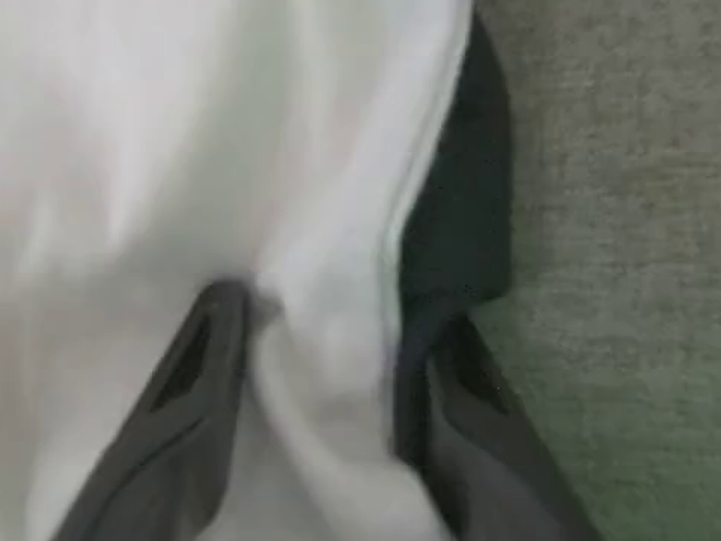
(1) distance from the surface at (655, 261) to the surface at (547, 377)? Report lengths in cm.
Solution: 2.1
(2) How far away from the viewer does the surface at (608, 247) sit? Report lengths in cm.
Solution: 10.2
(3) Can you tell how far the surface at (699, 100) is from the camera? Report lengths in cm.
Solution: 10.0
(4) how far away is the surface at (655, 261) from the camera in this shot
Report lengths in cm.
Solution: 10.1
